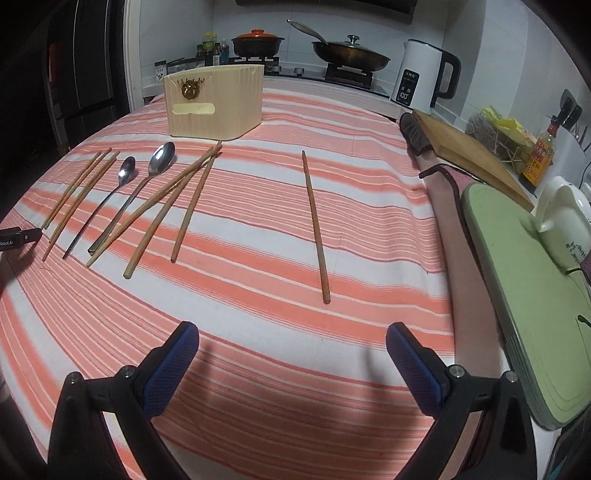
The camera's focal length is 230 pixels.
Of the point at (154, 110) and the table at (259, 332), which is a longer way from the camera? That's the point at (154, 110).
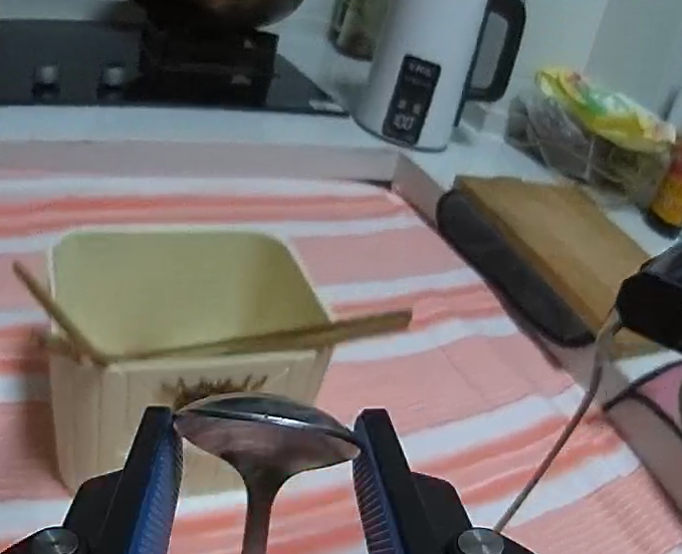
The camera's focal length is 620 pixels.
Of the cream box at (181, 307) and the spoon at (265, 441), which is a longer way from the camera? That's the cream box.
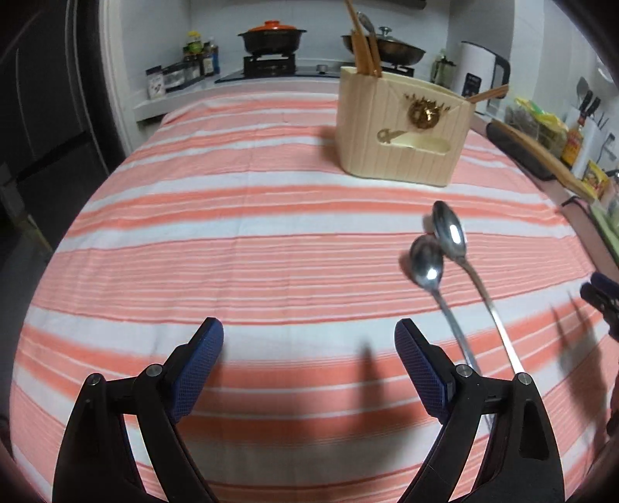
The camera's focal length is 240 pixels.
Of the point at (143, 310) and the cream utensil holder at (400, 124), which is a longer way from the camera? That's the cream utensil holder at (400, 124).
